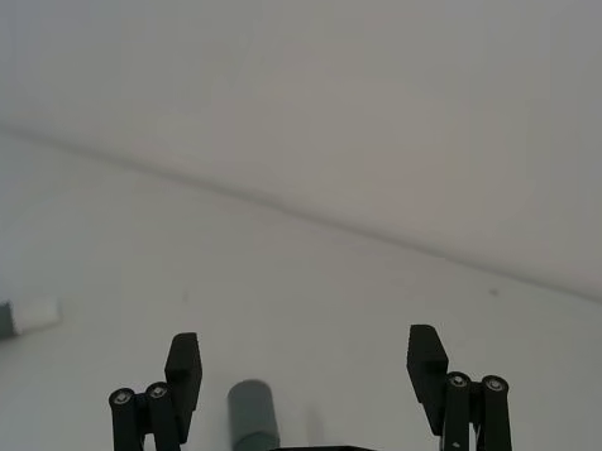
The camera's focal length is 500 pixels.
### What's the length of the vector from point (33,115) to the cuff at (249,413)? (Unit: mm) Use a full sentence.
The straight-line distance between point (33,115) and the cuff at (249,413) is 474 millimeters.

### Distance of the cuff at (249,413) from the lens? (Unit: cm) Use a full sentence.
The depth of the cuff at (249,413) is 27.2 centimeters.

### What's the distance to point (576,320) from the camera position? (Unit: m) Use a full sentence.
From where the picture was taken, point (576,320) is about 0.421 meters away.

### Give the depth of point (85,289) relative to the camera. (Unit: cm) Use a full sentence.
The camera sees point (85,289) at a depth of 37.5 centimeters.

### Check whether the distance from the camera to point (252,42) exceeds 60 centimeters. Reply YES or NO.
NO.

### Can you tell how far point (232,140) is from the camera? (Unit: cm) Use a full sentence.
Seen from the camera, point (232,140) lies at a depth of 51.3 centimeters.

